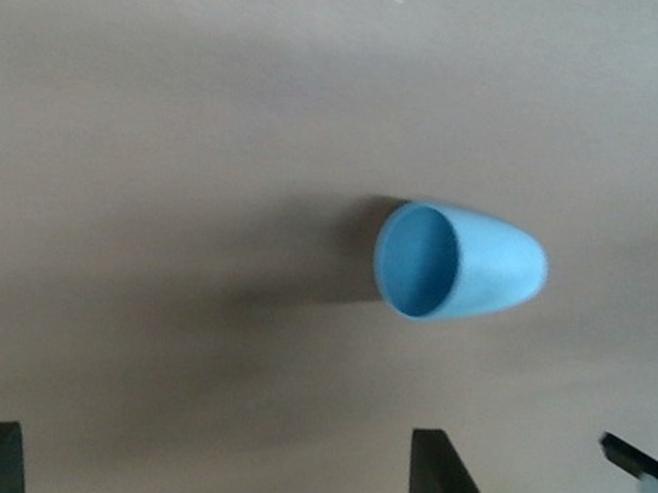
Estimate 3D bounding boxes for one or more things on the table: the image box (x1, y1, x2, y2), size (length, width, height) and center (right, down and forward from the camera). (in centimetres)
light blue cup: [374, 202, 547, 320]; [12.6, 7.3, 6.9]; [9.3, 0.5, 46.7] cm

